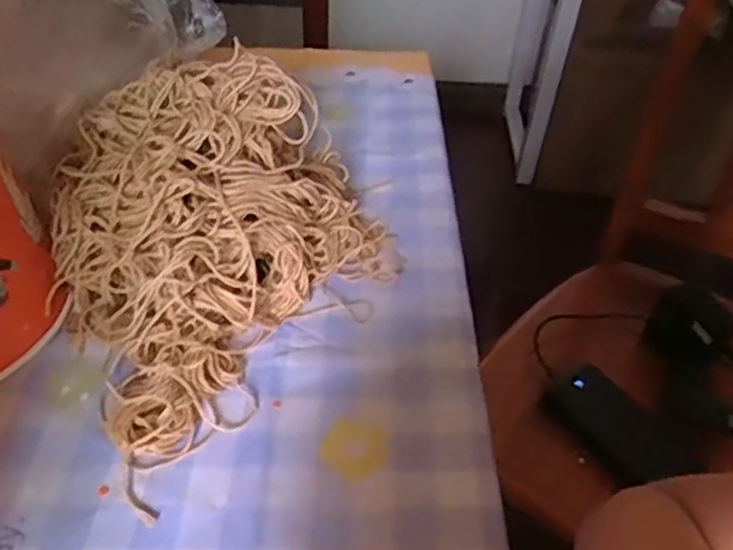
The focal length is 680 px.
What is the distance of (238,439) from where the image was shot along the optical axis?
351 mm

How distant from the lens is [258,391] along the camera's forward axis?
37.3 centimetres

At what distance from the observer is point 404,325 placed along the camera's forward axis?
41.2 cm

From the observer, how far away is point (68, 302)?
40.3cm

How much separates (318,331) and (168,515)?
0.13 metres

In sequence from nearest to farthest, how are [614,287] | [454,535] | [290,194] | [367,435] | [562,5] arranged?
1. [454,535]
2. [367,435]
3. [290,194]
4. [614,287]
5. [562,5]

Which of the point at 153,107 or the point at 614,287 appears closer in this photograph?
the point at 153,107

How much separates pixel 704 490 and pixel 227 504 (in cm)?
21.2

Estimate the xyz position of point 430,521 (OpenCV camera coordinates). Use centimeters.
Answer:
(3.0, 11.7, 32.3)

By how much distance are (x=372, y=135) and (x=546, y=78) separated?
1.13 metres

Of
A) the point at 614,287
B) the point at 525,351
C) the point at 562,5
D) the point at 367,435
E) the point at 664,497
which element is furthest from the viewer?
the point at 562,5

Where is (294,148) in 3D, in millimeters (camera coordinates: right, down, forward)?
(-47, -83, 448)

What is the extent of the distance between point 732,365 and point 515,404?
242 mm

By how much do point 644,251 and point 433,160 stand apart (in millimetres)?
534

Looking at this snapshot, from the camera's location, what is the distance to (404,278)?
1.437 ft

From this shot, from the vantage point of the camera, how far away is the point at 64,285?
401mm

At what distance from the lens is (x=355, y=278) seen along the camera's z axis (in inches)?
17.24

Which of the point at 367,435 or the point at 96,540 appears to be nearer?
the point at 96,540

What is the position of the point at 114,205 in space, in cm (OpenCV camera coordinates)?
(-14.4, -4.0, 38.9)

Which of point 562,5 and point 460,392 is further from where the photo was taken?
point 562,5

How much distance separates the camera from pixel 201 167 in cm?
39.6

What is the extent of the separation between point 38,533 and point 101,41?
0.37 metres

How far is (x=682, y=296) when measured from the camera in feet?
2.45
